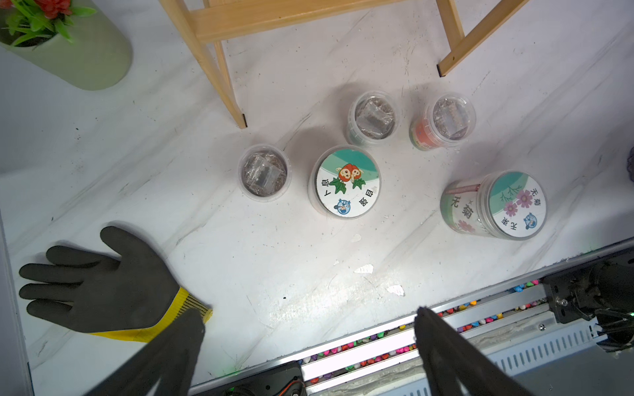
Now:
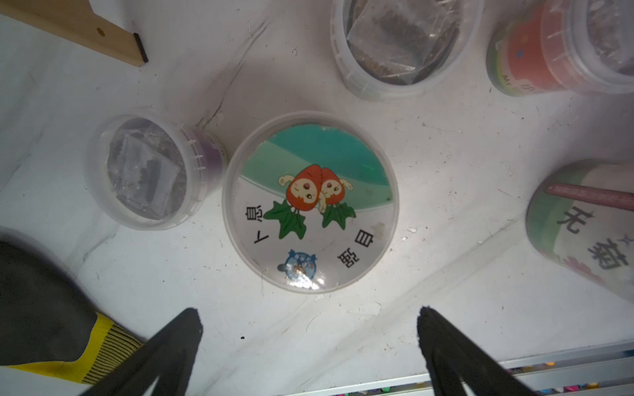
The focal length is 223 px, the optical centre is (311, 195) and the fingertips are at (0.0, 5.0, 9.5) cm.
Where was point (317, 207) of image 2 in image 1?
[350, 180]
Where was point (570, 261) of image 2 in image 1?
[460, 223]
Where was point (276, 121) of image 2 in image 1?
[334, 148]
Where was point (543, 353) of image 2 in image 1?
[467, 293]
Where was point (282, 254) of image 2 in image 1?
[336, 201]
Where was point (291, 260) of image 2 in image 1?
[339, 203]
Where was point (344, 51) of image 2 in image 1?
[355, 126]
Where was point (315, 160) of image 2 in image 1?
[349, 161]
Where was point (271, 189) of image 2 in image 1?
[332, 173]
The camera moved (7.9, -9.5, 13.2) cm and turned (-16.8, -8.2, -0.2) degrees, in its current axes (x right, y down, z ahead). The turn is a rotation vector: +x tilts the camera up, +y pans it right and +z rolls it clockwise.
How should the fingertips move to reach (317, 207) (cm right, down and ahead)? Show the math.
Match in image 1: (350, 180)
Lens distortion: small
Without the rotation = (350, 180) rotated by (16.8, 8.2, 0.2) degrees = (388, 109)
Shift in y = 109 − 207 = -98 px
Pixels from centre = 109 − 195 = -86 px
Depth = (focal length × move down − pixels from centre × move ahead) / shift = (223 × (-9.5) − (-86) × 13.2) / (-98) = (-2118.5 − (-1135.2)) / (-98) = -983.3 / (-98) = 10.0 cm
Right of the camera = (x − centre x) × depth / focal length = (317 − 311) × 10.0 / 223 = 0.3 cm
Down from the camera = (y − centre y) × depth / focal length = (207 − 195) × 10.0 / 223 = 0.5 cm
From the fingertips = (right, down, depth) − fingertips = (0.3, 0.5, 10.0) − (0.0, 5.0, 9.5) = (0.3, -4.5, 0.5) cm
Is that point where the fingertips would close? no
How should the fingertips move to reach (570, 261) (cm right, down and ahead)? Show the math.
Match in image 1: (460, 223)
Lens distortion: small
Without the rotation = (460, 223) rotated by (16.8, 8.2, 0.2) degrees = (513, 157)
Shift in y = 157 − 261 = -104 px
Pixels from centre = 157 − 195 = -38 px
Depth = (focal length × move down − pixels from centre × move ahead) / shift = (223 × (-9.5) − (-38) × 13.2) / (-104) = (-2118.5 − (-501.6)) / (-104) = -1616.9 / (-104) = 15.5 cm
Right of the camera ≈ 18.1 cm
Down from the camera ≈ 4.3 cm
From the fingertips = (right, down, depth) − fingertips = (18.1, 4.3, 15.5) − (0.0, 5.0, 9.5) = (18.1, -0.7, 6.0) cm
Is that point where the fingertips would close? no
